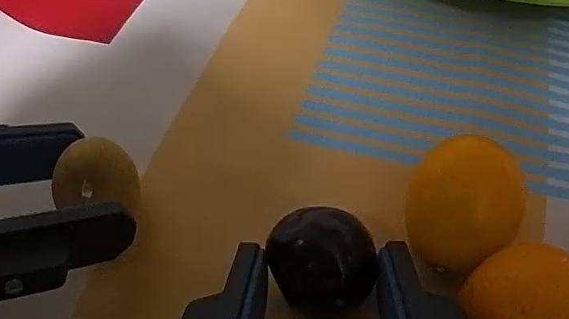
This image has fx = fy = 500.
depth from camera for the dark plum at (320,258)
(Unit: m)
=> About 0.111m.
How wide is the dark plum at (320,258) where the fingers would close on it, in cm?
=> About 2.5cm, judging by the image.
